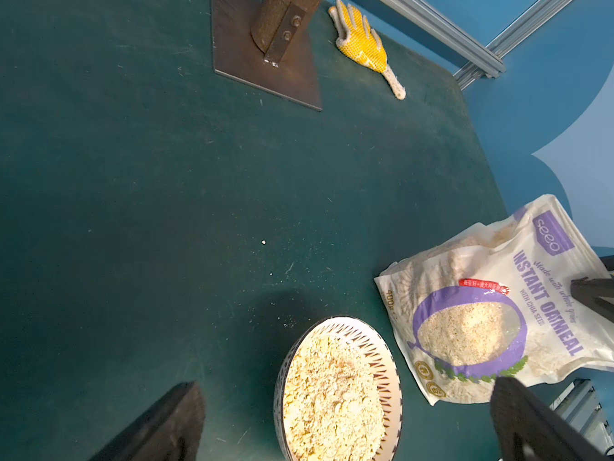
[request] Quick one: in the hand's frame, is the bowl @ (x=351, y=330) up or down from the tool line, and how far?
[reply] down 11.6cm
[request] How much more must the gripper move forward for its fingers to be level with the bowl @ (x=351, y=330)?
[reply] 12.9cm
